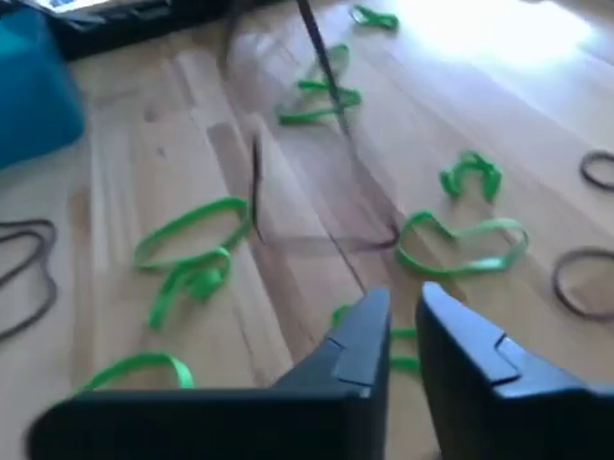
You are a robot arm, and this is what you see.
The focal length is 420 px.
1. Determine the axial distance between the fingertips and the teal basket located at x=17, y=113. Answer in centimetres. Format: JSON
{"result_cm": 21.6}
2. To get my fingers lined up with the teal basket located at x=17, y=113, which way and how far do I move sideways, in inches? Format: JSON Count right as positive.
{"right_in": -10.6}
